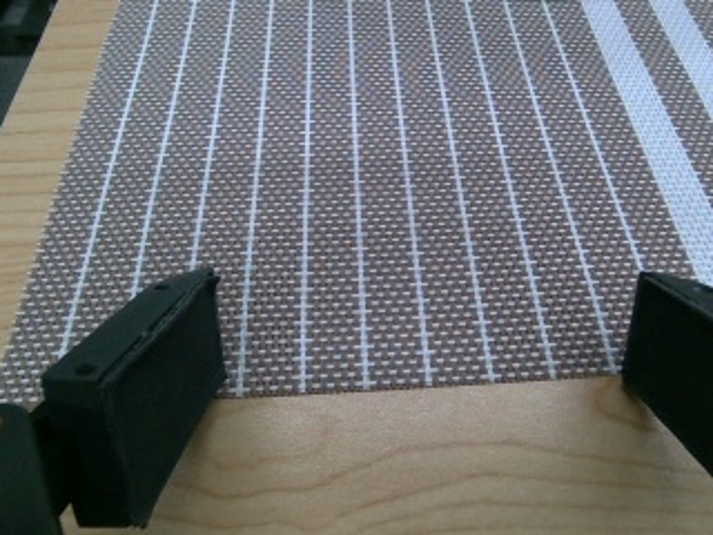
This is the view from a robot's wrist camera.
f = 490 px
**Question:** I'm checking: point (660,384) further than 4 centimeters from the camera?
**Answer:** Yes.

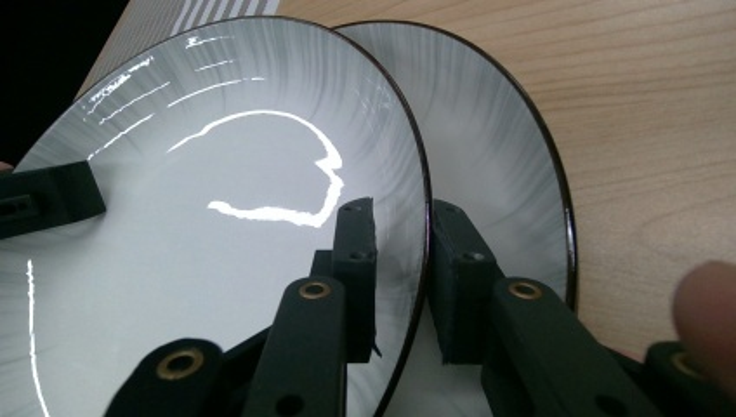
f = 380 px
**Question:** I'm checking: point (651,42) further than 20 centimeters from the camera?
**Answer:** No.

